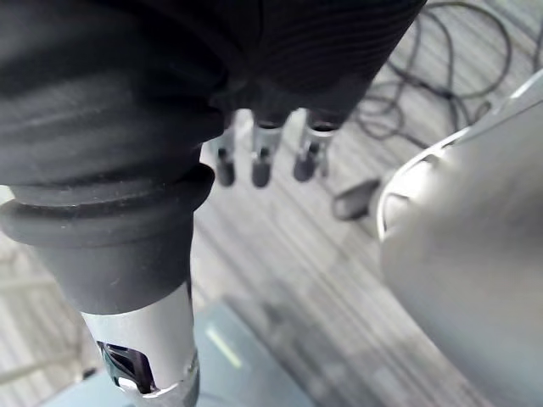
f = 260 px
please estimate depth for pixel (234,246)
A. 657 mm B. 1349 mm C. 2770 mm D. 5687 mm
A.
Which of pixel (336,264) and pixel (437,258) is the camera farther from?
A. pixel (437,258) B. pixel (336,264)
B.
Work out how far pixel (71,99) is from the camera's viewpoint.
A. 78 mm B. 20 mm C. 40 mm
C.
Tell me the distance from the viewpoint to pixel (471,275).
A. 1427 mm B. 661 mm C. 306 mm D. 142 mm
D.
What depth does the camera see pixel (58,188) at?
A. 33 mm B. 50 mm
B.
